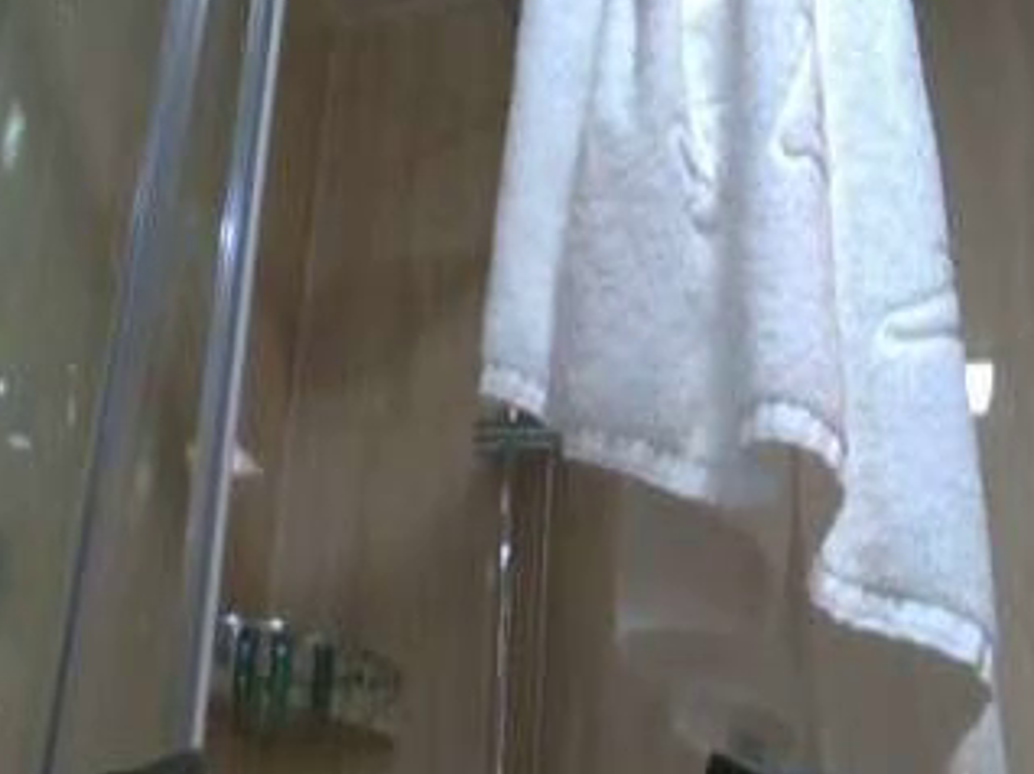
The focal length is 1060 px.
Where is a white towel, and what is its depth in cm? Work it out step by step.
Position in the image: (723, 294)
Edges: (493, 275), (944, 216)
Apparent size = sqrt((944 - 493)**2 + (275 - 216)**2) = 455 px
Real size ~ 26.1 cm
Distance from the camera = focal length * real size / apparent size = 1060 * 26.1 / 455 = 60.8 cm
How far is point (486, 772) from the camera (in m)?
1.398
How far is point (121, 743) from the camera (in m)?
0.594
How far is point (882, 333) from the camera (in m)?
0.573
